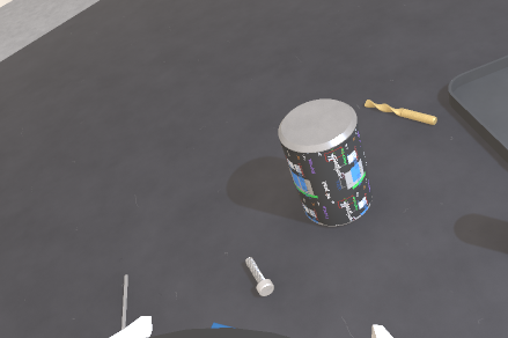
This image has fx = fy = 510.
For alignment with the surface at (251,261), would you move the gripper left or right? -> left
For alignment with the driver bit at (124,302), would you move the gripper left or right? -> left
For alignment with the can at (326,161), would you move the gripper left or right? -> right
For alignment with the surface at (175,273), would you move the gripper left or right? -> left
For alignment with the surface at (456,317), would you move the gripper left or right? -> right
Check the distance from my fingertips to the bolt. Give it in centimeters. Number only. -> 32.0
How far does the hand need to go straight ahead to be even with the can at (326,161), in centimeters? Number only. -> 30.2
